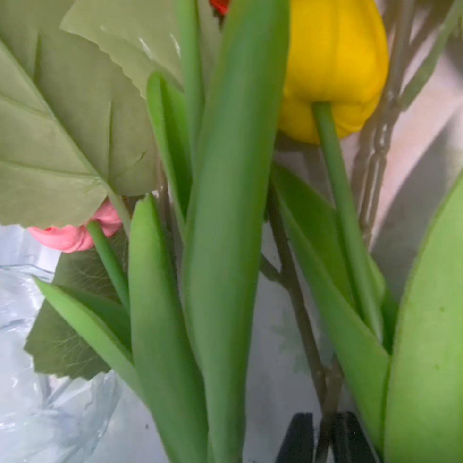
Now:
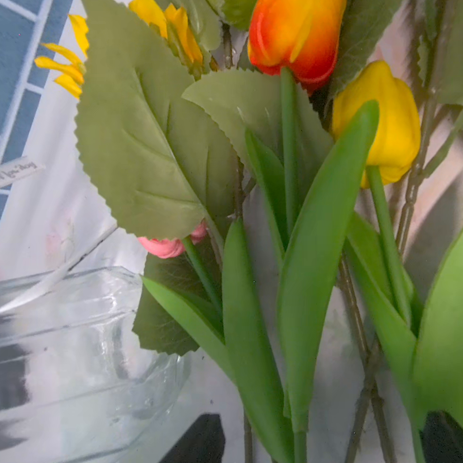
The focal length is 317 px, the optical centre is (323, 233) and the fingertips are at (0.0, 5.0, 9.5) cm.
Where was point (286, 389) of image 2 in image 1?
[210, 431]
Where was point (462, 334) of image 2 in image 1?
[455, 345]
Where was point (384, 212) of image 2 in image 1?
[342, 174]
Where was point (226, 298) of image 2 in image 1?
[134, 302]
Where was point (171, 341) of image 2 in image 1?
[76, 362]
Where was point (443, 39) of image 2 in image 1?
out of view
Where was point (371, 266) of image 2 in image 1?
[321, 251]
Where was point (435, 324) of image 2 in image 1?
[416, 331]
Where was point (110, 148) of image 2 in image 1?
out of view
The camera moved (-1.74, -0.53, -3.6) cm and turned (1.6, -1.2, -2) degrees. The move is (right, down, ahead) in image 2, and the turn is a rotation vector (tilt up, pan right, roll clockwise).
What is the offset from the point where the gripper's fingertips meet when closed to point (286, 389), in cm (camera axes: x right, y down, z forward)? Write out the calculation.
Match in image 1: (210, 431)
Lens distortion: small
Without the rotation = (210, 431) rotated by (-1.6, 1.2, 2) degrees = (208, 438)
Disparity in x = 208 − 286 = -78 px
Pixels from centre = 208 − 323 = -115 px
Depth = (focal length × move right − pixels from centre × move ahead) / disparity = (317 × (-1.74) − (-115) × (-3.6)) / (-78) = (-551.58 − 414) / (-78) = -965.58 / (-78) = 12.4 cm
Right of the camera ≈ -1.4 cm
Down from the camera ≈ 5.7 cm
Offset = (right, down, depth) − fingertips = (-1.4, 5.7, 12.4) − (0.0, 5.0, 9.5) = (-1.4, 0.7, 2.9) cm
Would closing now pinch that exact spot? no
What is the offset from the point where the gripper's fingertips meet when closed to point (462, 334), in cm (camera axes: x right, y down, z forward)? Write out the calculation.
Match in image 1: (455, 345)
Lens distortion: small
Without the rotation = (455, 345) rotated by (-1.6, 1.2, 2) degrees = (460, 361)
Disparity in y = 361 − 334 = 27 px
Pixels from centre = 361 − 233 = 128 px
Depth = (focal length × move down − pixels from centre × move ahead) / disparity = (317 × (-0.53) − 128 × (-3.6)) / 27 = (-168.01 − (-460.8)) / 27 = 292.79 / 27 = 10.8 cm
Right of the camera ≈ 4.8 cm
Down from the camera ≈ 3.2 cm
Offset = (right, down, depth) − fingertips = (4.8, 3.2, 10.8) − (0.0, 5.0, 9.5) = (4.8, -1.8, 1.3) cm
Would closing now pinch that exact spot? no
